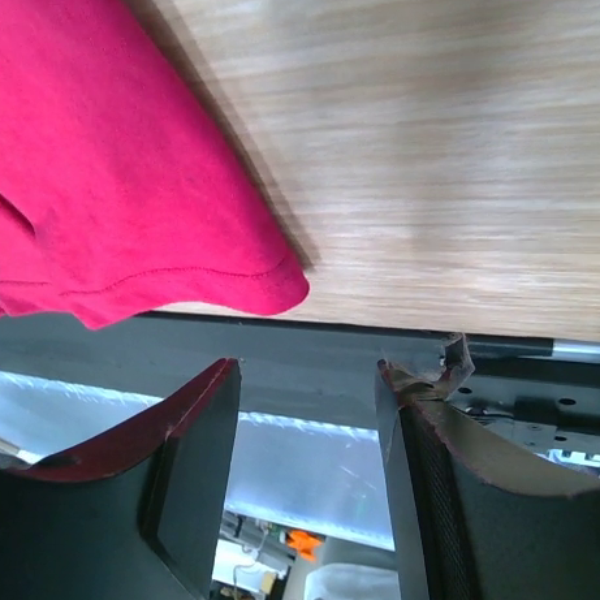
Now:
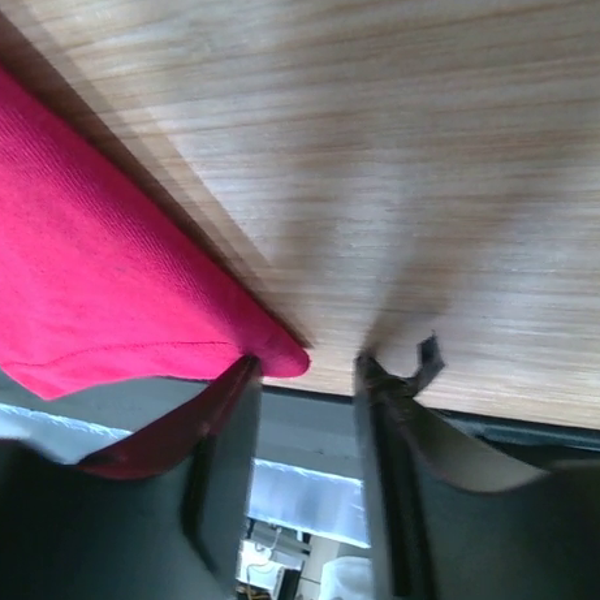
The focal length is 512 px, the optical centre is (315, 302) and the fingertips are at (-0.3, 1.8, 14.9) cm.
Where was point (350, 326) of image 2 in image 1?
[353, 244]
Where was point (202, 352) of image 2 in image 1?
[225, 282]
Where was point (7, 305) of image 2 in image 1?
[77, 235]
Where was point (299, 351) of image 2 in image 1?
[301, 277]
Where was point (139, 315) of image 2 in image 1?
[189, 236]
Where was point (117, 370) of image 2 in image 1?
[158, 296]
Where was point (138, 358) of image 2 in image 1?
[177, 282]
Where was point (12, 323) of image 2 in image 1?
[78, 252]
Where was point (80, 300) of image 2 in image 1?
[145, 220]
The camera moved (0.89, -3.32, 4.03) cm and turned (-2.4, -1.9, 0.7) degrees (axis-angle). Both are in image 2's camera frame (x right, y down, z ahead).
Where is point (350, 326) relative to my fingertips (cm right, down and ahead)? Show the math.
Same point in image 1: (353, 244)
Lens distortion: small
Without the rotation = (353, 244) rotated by (2.4, 1.9, -0.7) degrees = (370, 221)
Parallax in y = 221 - 326 = -105 px
Pixels from centre = 221 - 302 = -81 px
Depth = (focal length · move down - pixels from centre · move ahead) / parallax = (512 · (-3.32) - (-81) · 4.03) / (-105) = (-1699.84 - (-326.43)) / (-105) = -1373.41 / (-105) = 13.1 cm
Right of the camera = (x - centre x) · depth / focal length = (350 - 315) · 13.1 / 512 = 0.9 cm
Down from the camera = (y - centre y) · depth / focal length = (326 - 302) · 13.1 / 512 = 0.6 cm
From the fingertips = (right, down, depth) - fingertips = (0.9, 0.6, 13.1) - (-0.3, 1.8, 14.9) = (1.2, -1.2, -1.8) cm
If I closed now, would that point be between the fingertips? no
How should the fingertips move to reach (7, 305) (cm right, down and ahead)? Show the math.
Same point in image 1: (77, 235)
Lens distortion: small
Without the rotation = (77, 235) rotated by (2.4, 1.9, -0.7) degrees = (95, 217)
Parallax in x = 95 - 7 = 88 px
Pixels from centre = 95 - 315 = -220 px
Depth = (focal length · move right - pixels from centre · move ahead) / parallax = (512 · 0.89 - (-220) · 4.03) / 88 = (455.68 - (-886.6)) / 88 = 1342.28 / 88 = 15.3 cm
Right of the camera ≈ -9.4 cm
Down from the camera ≈ 0.1 cm
From the fingertips = (right, down, depth) - fingertips = (-9.4, 0.1, 15.3) - (-0.3, 1.8, 14.9) = (-9.1, -1.7, 0.4) cm
If I closed now, would that point be between the fingertips? no
